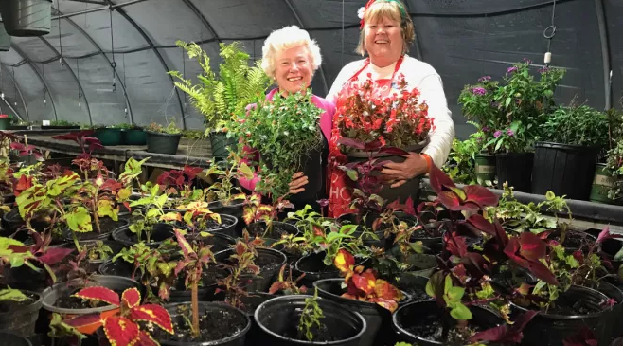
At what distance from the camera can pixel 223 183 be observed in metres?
2.08

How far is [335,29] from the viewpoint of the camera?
5105mm

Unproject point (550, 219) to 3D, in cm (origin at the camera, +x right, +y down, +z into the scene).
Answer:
(90, 17, 171)

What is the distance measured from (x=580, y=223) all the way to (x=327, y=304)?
69.4 inches

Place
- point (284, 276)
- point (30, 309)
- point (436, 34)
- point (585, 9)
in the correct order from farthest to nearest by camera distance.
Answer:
point (436, 34), point (585, 9), point (284, 276), point (30, 309)

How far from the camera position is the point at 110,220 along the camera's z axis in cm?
182

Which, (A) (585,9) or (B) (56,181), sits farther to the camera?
(A) (585,9)

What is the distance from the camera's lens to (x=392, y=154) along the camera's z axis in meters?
1.72

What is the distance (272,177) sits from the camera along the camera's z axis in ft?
6.05

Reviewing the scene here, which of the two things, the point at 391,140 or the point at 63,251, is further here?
the point at 391,140

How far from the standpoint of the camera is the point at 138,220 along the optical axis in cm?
163

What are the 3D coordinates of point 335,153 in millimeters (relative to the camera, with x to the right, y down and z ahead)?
(102, -84, 1926)

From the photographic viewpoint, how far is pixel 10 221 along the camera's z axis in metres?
1.72

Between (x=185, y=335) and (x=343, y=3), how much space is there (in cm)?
419

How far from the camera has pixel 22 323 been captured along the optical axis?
1013mm

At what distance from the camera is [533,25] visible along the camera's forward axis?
3.77m

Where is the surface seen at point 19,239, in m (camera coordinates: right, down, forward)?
(-1.05, 0.24, 1.65)

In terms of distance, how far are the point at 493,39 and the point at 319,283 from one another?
356 centimetres

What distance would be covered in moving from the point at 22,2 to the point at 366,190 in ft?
13.7

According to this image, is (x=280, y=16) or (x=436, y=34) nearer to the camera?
(x=436, y=34)

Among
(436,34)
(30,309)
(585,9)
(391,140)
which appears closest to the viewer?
(30,309)

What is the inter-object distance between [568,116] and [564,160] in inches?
12.9

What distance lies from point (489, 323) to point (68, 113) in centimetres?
1297
